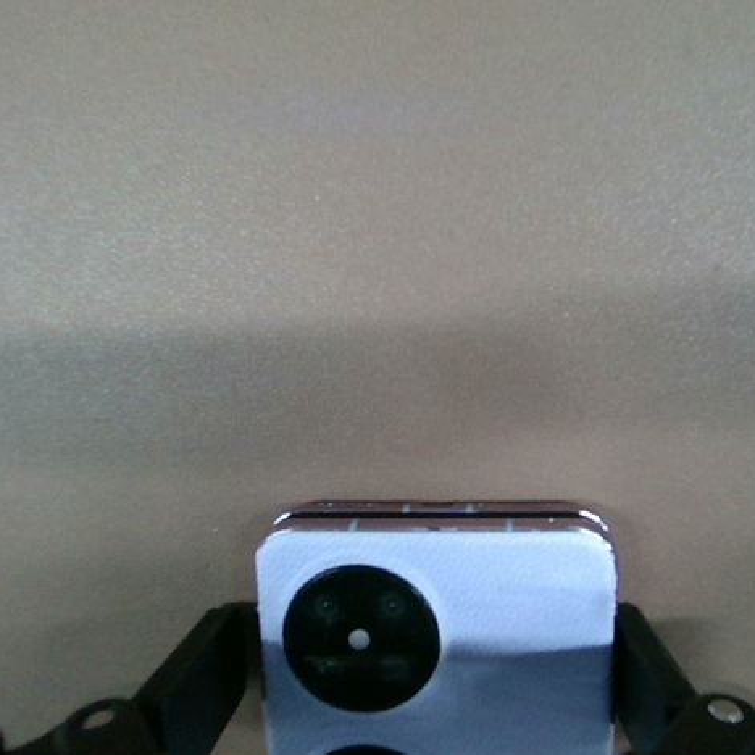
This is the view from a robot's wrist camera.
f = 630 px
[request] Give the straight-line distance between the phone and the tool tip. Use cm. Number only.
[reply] 4.1
